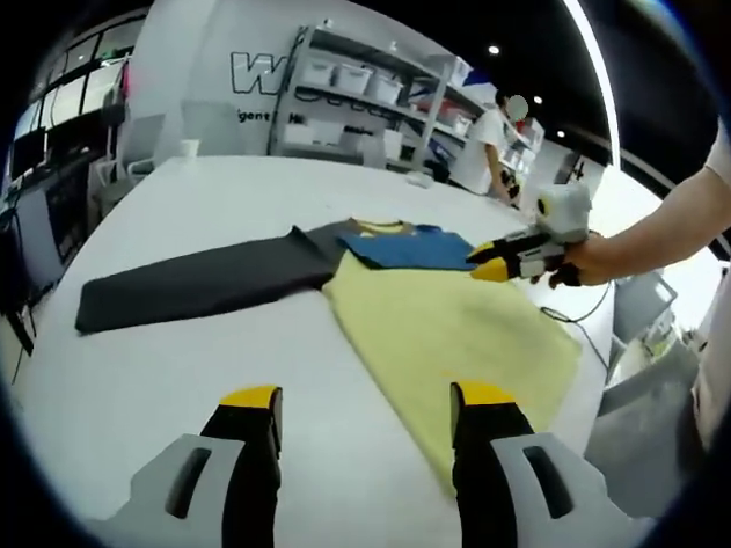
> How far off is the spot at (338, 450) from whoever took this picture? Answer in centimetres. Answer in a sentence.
From the lens, the spot at (338, 450) is about 13.4 centimeters away.
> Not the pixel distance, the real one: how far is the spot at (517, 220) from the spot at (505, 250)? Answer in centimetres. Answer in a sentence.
A straight line from the spot at (517, 220) to the spot at (505, 250) would be 113.7 centimeters long.
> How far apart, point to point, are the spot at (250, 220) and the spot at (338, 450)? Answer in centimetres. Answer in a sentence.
A straight line from the spot at (250, 220) to the spot at (338, 450) would be 35.5 centimeters long.
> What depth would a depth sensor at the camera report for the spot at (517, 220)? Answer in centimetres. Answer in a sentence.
The spot at (517, 220) lies at roughly 119.2 centimeters from the camera.
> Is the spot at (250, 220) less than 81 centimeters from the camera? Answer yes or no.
yes
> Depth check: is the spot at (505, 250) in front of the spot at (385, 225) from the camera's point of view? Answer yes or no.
yes
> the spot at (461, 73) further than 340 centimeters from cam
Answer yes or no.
no
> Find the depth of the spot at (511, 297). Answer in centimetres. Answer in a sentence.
The spot at (511, 297) appears at a camera distance of 38.0 centimeters.
